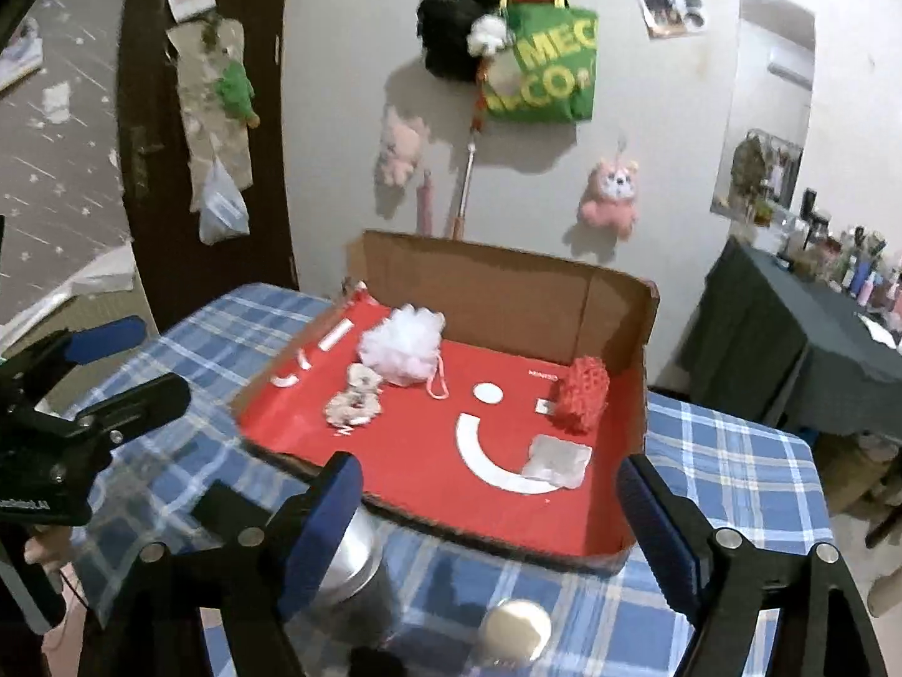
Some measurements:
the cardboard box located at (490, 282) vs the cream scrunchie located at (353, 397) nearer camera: cream scrunchie
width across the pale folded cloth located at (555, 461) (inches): 2.3
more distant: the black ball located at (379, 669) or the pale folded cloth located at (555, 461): pale folded cloth
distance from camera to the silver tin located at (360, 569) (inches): 5.8
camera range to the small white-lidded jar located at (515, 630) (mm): 167
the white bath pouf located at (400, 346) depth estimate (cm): 39.8
